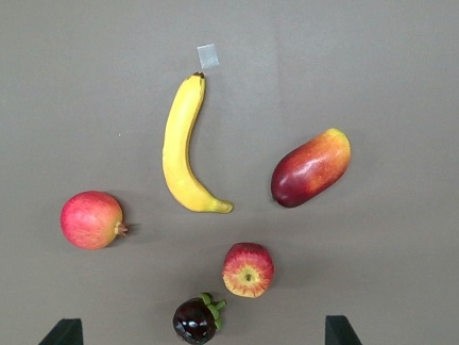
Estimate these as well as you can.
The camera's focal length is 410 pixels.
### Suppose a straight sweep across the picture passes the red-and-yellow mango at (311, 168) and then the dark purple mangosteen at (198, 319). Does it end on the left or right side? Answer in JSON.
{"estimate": "left"}

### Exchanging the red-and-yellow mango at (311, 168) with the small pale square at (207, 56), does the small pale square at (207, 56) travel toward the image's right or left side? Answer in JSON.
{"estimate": "right"}

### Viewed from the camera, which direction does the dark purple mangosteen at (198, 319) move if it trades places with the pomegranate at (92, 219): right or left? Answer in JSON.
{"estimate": "left"}

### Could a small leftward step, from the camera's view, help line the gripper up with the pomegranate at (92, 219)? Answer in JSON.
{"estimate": "yes"}

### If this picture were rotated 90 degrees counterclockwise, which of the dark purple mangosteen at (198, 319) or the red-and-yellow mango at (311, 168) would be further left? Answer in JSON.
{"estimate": "the red-and-yellow mango"}

